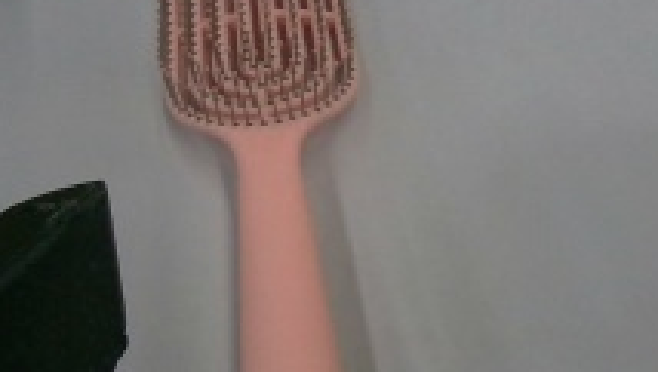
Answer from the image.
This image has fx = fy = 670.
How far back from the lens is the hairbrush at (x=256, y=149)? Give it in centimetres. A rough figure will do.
22 cm
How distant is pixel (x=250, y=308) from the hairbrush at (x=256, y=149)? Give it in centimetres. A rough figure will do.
6 cm
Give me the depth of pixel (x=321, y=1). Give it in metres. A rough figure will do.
0.27 m
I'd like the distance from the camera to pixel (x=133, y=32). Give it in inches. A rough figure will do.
11 in
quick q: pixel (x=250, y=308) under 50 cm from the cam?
yes
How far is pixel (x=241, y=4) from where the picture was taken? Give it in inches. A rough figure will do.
10 in
